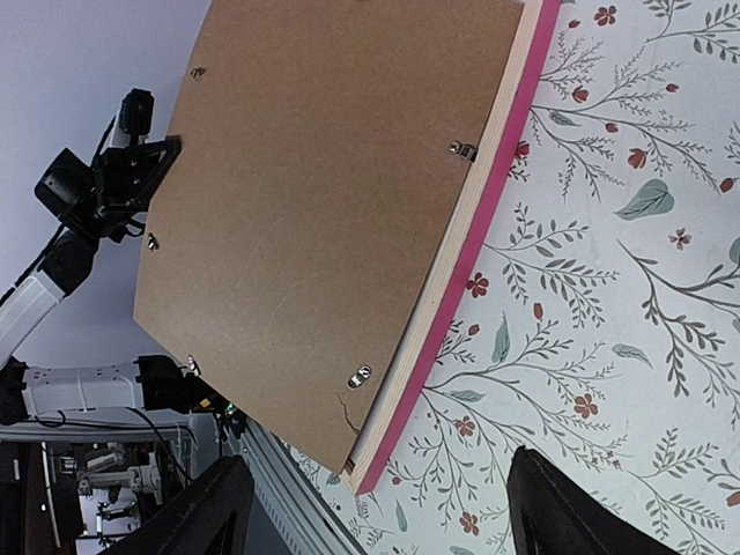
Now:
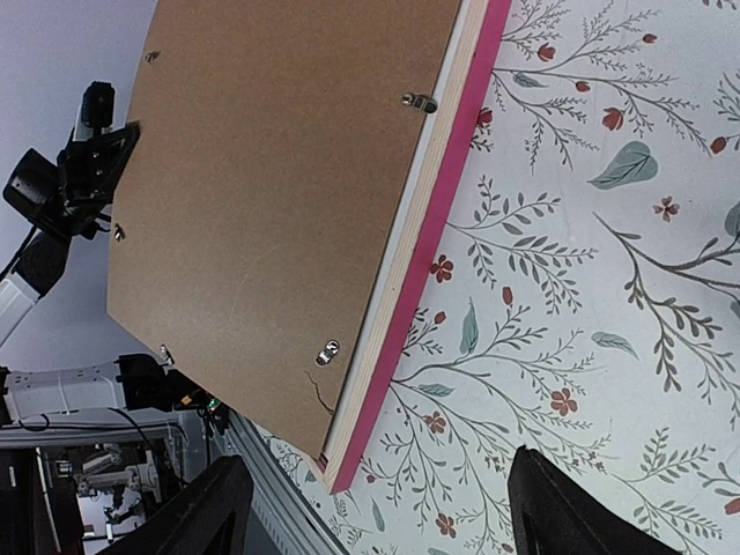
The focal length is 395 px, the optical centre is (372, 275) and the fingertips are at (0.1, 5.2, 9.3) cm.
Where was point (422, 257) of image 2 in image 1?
[459, 276]
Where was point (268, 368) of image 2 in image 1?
[299, 387]
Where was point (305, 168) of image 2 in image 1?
[352, 202]
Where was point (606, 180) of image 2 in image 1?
[629, 212]
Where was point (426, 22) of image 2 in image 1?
[476, 74]
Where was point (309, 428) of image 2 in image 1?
[333, 445]
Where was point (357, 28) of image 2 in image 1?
[410, 72]
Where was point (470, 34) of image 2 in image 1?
[512, 79]
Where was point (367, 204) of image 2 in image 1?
[409, 242]
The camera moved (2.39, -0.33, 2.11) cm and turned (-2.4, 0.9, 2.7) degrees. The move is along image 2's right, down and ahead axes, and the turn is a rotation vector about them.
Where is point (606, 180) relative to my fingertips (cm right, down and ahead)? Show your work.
Same point in image 1: (629, 212)
Lens distortion: too large to triangulate
Estimated depth ≈ 15.6 cm
Right of the camera ≈ 10.8 cm
Down from the camera ≈ -4.4 cm
Offset = (right, down, depth) - fingertips = (10.8, -4.4, 15.6) - (0.1, 5.2, 9.3) = (10.7, -9.6, 6.3) cm
Is that point where the fingertips would close? no
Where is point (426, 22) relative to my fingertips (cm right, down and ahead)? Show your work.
Same point in image 1: (476, 74)
Lens distortion: too large to triangulate
Estimated depth ≈ 20.6 cm
Right of the camera ≈ 3.3 cm
Down from the camera ≈ -15.5 cm
Offset = (right, down, depth) - fingertips = (3.3, -15.5, 20.6) - (0.1, 5.2, 9.3) = (3.2, -20.7, 11.3) cm
Is that point where the fingertips would close? no
